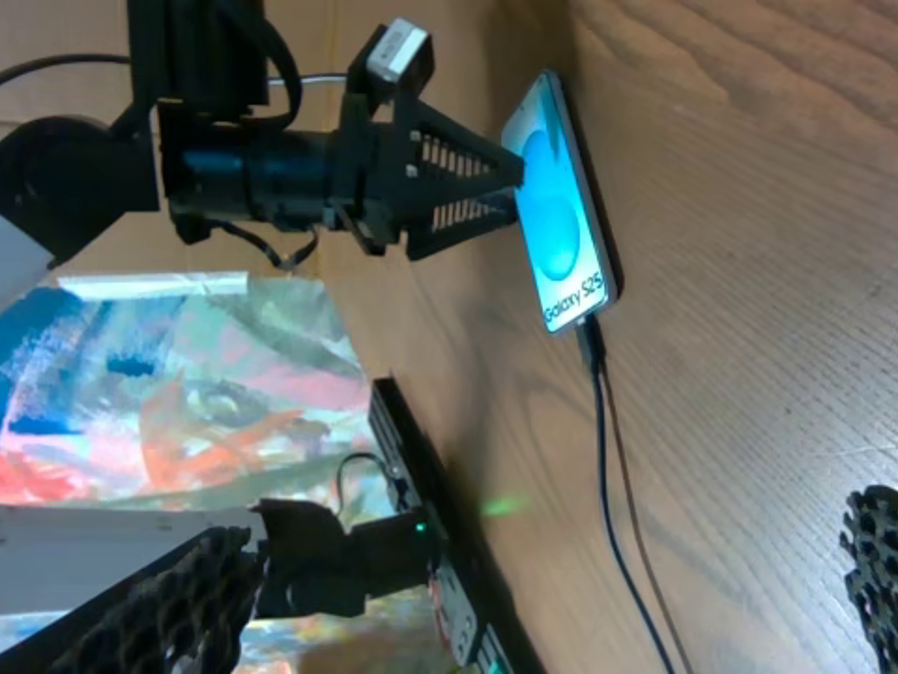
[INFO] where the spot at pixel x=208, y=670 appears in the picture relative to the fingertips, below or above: below
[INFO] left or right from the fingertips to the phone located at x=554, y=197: right
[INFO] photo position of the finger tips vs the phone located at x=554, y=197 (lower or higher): lower
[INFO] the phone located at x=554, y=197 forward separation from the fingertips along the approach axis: 11 in
